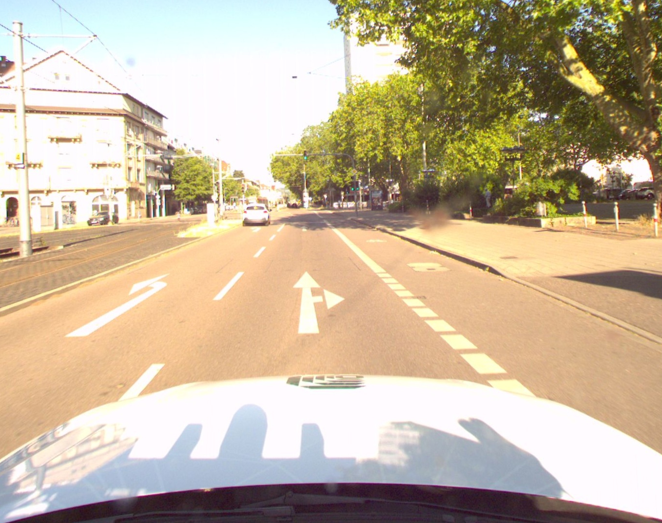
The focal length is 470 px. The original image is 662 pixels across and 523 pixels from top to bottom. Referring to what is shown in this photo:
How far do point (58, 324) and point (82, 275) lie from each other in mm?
4694

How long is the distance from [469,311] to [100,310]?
5.48m

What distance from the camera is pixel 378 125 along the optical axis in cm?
5039

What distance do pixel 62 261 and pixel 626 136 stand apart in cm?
1852

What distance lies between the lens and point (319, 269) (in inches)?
447

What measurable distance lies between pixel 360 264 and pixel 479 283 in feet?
12.5

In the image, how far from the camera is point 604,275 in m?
9.01

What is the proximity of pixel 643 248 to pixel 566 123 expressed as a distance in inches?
548

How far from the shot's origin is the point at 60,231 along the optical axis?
112 feet

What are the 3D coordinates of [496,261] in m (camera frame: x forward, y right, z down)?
(11.43, 3.92, -0.05)

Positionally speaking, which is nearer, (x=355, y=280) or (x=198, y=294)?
(x=198, y=294)

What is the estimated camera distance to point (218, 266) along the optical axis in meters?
12.2

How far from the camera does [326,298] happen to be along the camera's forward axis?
7.95 meters

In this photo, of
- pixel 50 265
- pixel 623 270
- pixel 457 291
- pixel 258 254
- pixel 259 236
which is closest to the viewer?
pixel 457 291

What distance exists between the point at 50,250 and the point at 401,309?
55.7 ft

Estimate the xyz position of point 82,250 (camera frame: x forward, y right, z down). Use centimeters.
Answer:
(1741, -923, -45)

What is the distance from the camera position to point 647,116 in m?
15.9

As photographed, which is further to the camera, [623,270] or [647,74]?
[647,74]

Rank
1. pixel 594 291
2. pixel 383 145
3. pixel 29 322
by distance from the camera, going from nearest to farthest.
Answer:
pixel 29 322, pixel 594 291, pixel 383 145

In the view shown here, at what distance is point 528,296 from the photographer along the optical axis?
7986 mm

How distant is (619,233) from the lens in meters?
14.9

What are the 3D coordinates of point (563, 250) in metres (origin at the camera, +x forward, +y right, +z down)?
(12.39, 5.97, -0.33)

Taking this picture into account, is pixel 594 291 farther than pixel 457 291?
No
